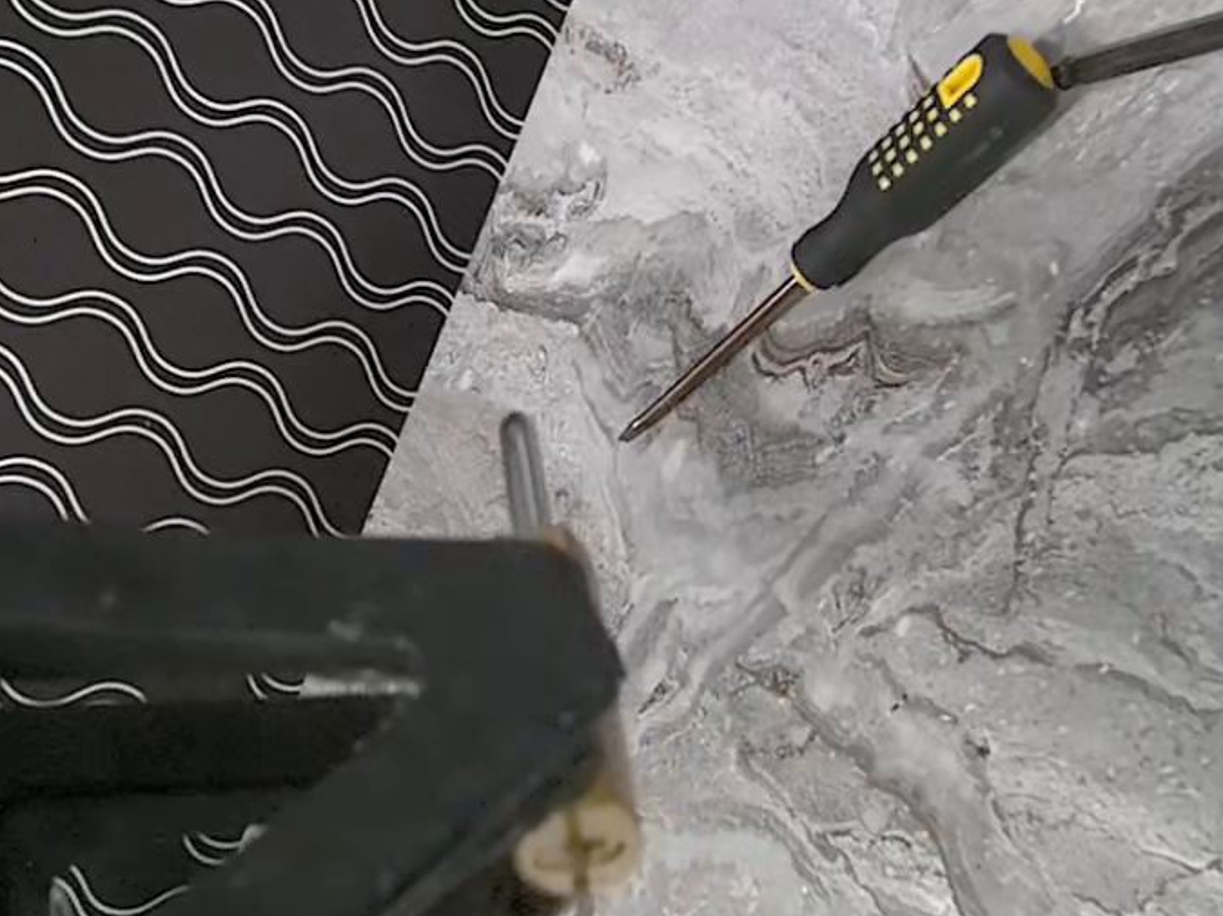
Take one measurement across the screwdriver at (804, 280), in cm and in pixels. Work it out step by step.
Real span ≈ 18.1 cm
Edge pixels: (651, 429), (1041, 52)
Span in pixels = √((1041 − 651)² + (429 − 52)²) = 542 px
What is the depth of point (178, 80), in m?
0.610
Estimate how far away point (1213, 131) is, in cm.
30.9
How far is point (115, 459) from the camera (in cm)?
60.1
